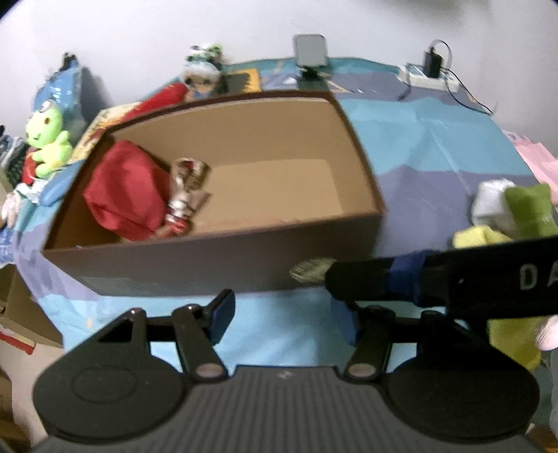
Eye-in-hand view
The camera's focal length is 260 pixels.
Does the gap between the lens and pixel (284, 9) exceed 22 centimeters?
(A) Yes (B) No
A
From the camera's point of view, which is nearer: the cardboard box @ (209, 258) or the red pouch @ (122, 195)?
(A) the cardboard box (B) the red pouch
A
Can you tell me whether pixel (142, 218) or pixel (122, 116) is closer to the camera?
(A) pixel (122, 116) (B) pixel (142, 218)
B
Depth check: which is nearer the camera, pixel (146, 45) or pixel (120, 305)?
(A) pixel (146, 45) (B) pixel (120, 305)
B
Guess how far pixel (288, 62) is from the lens.
(A) 57.6 centimeters (B) 187.0 centimeters (C) 103.8 centimeters
A
From the viewpoint of this shot, is pixel (97, 239) under 10 centimeters away?
(A) Yes (B) No
B
